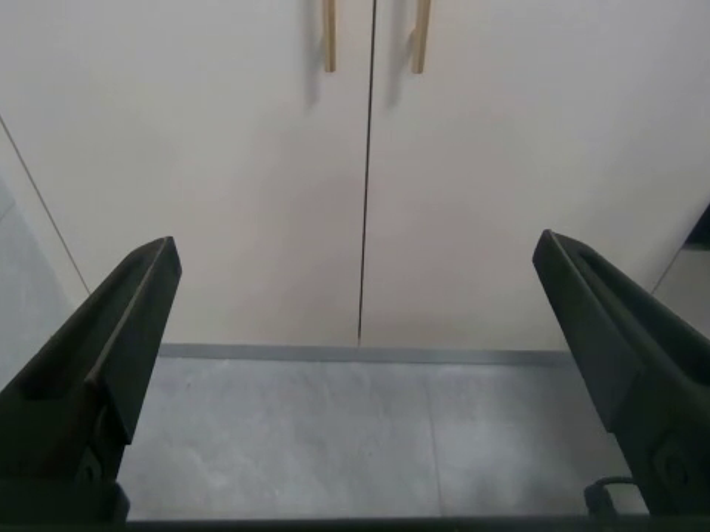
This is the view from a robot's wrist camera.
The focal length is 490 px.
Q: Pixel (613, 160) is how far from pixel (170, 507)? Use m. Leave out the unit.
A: 0.713
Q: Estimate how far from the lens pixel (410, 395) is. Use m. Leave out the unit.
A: 0.812
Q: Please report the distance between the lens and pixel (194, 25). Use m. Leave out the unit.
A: 0.432
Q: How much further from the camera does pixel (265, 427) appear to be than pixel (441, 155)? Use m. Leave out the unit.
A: 0.230
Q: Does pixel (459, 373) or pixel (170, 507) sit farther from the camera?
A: pixel (459, 373)
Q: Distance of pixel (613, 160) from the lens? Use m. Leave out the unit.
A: 0.535
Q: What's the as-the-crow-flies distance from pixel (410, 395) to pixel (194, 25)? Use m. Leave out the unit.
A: 0.621
